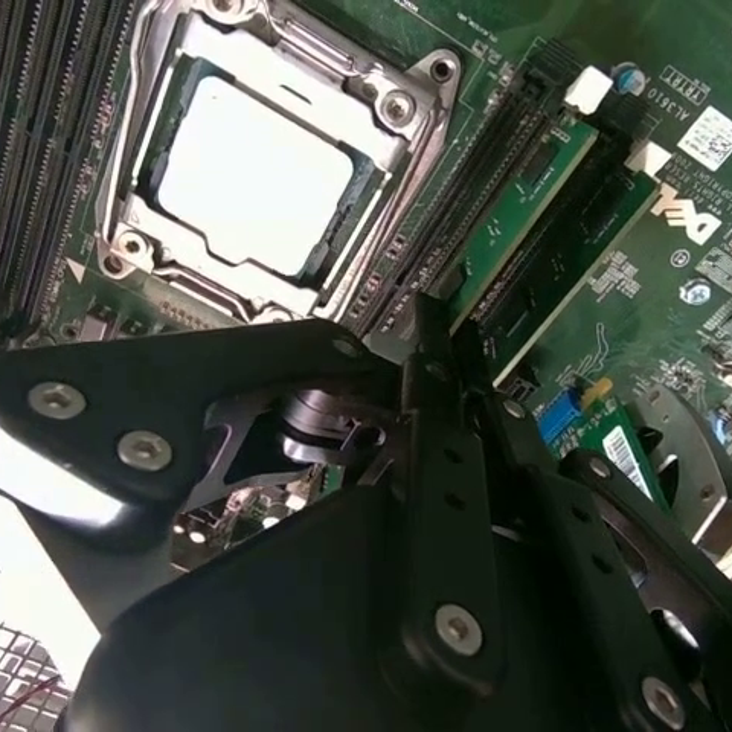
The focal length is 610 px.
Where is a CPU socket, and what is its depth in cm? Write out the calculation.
Pixel: (281, 148)
Endpoints: (125, 119), (410, 203)
Apparent span = sqrt((410 - 125)^2 + (203 - 119)^2) = 297 px
Physical span ≈ 7.7 cm
Distance = focal length * physical span / apparent span = 610 * 7.7 / 297 = 15.8 cm
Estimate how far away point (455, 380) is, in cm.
13.3
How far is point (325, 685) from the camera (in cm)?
6.0
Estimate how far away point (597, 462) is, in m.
0.123
